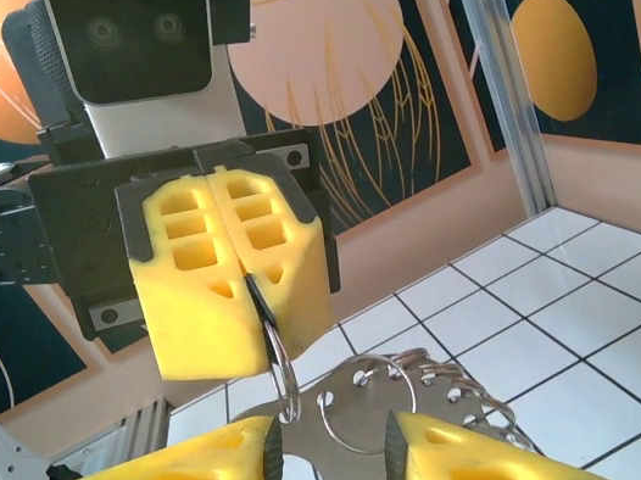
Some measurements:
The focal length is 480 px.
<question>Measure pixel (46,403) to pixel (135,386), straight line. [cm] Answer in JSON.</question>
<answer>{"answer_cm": 13.7}</answer>
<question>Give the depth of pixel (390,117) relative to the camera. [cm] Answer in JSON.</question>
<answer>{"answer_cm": 74.8}</answer>
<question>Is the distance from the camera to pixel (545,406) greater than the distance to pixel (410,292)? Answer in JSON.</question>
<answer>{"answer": false}</answer>
